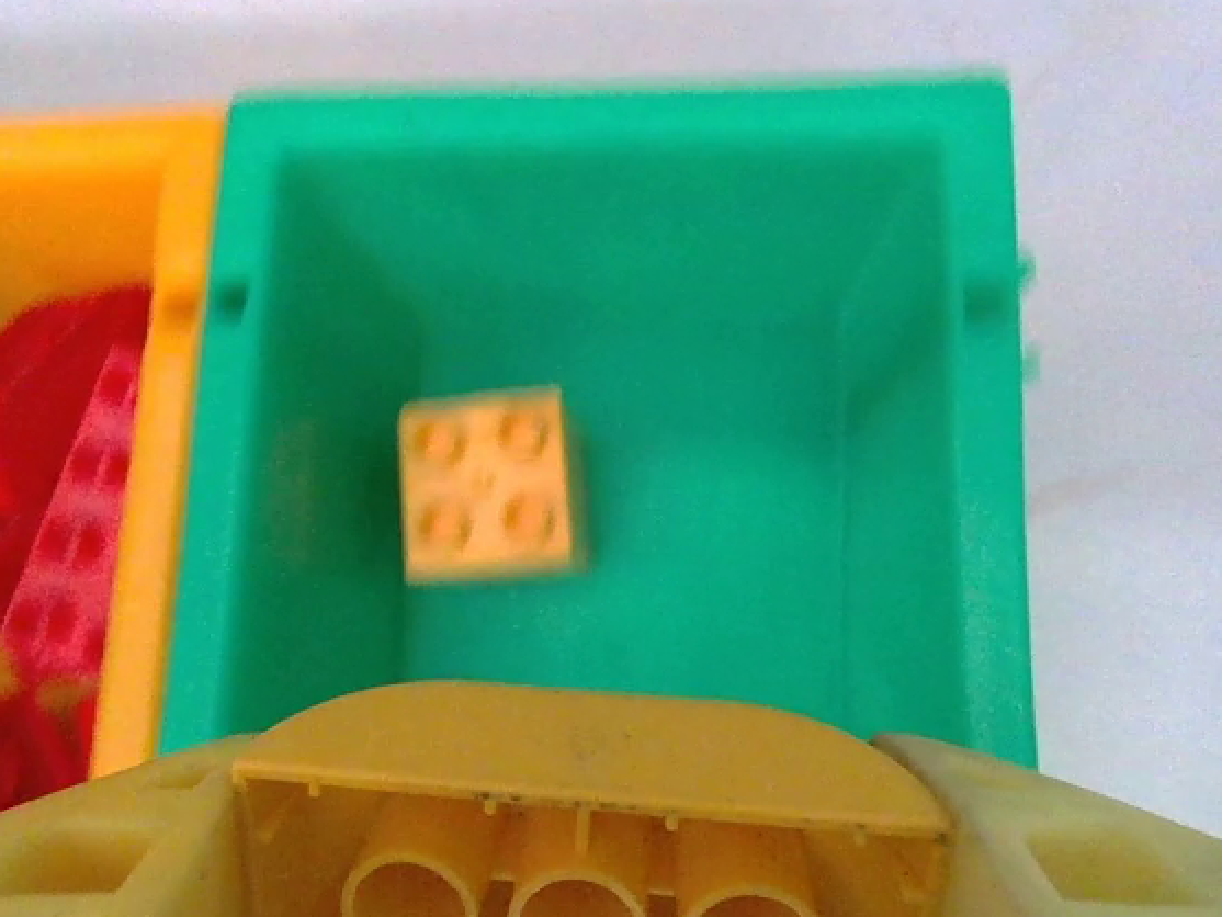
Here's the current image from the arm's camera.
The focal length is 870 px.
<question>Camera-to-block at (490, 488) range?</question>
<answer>6.3 inches</answer>
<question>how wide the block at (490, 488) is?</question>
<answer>1.3 inches</answer>
